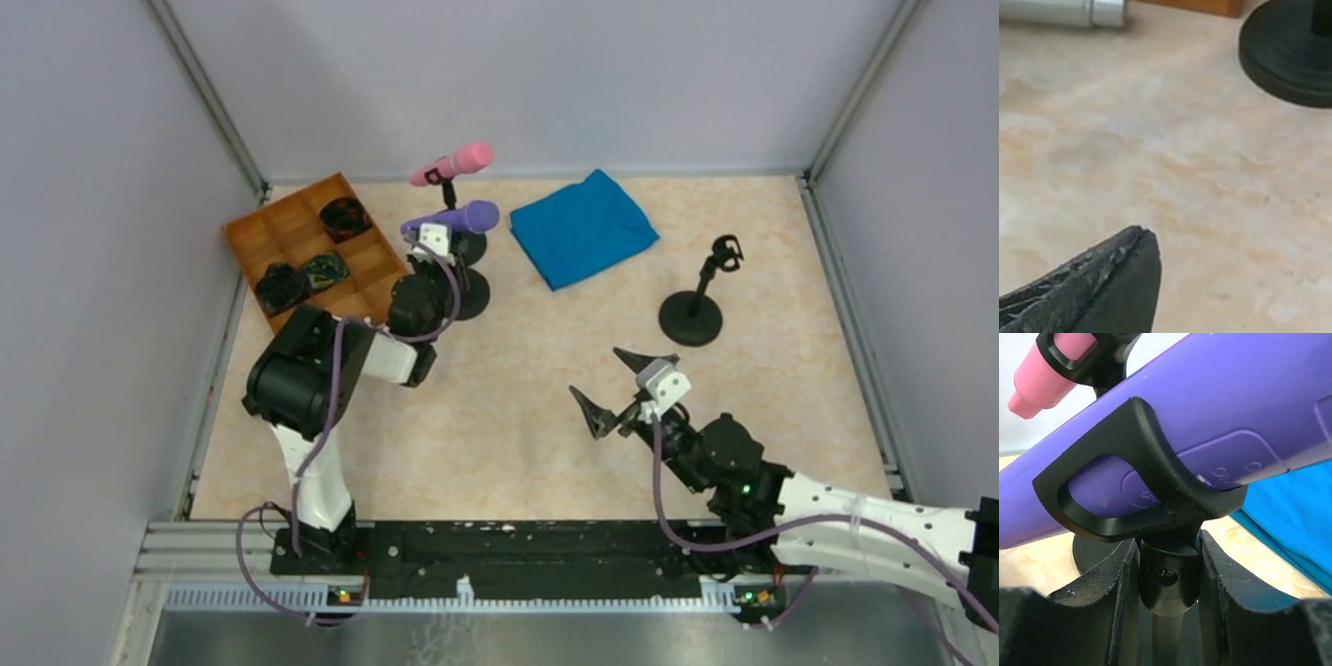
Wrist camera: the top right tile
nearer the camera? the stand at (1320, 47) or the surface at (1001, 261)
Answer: The surface at (1001, 261)
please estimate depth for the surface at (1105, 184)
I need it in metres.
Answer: About 0.439 m
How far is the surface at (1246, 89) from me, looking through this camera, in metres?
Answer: About 0.490 m
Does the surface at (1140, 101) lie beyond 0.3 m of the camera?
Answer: Yep
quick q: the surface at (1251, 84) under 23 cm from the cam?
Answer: Nope
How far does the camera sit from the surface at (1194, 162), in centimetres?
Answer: About 44.7 cm
